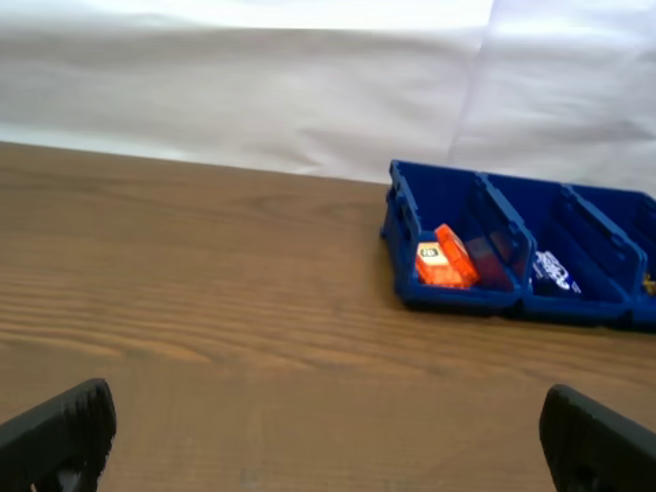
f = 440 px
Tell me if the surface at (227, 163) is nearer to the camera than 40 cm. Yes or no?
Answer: no
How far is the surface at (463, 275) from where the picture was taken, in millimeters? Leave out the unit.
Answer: 408
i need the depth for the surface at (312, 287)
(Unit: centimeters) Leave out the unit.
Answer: 40.7
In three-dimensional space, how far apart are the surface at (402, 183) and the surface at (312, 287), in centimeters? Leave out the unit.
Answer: 13.0
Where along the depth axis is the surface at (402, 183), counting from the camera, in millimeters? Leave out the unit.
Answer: 423
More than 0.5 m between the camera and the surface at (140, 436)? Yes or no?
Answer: no
